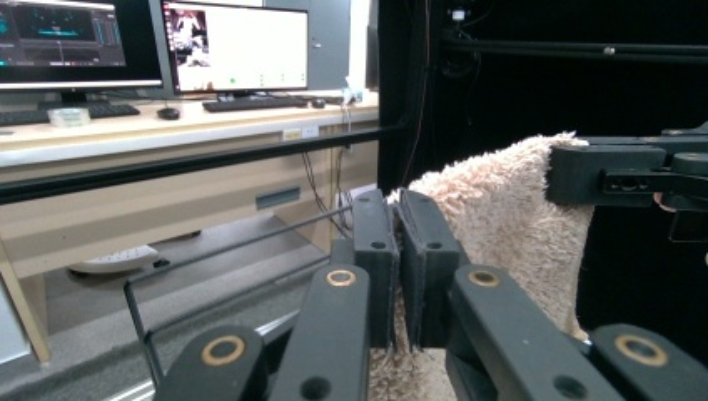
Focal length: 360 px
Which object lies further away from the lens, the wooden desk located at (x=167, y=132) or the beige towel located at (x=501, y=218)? wooden desk
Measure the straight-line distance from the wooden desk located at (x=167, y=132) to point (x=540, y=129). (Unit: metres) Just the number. 1.244
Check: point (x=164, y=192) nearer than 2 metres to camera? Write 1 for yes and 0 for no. 1
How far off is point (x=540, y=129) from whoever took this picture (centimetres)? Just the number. 123.9
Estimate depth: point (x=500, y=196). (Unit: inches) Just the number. 5.9
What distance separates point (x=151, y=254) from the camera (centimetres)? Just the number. 160.3
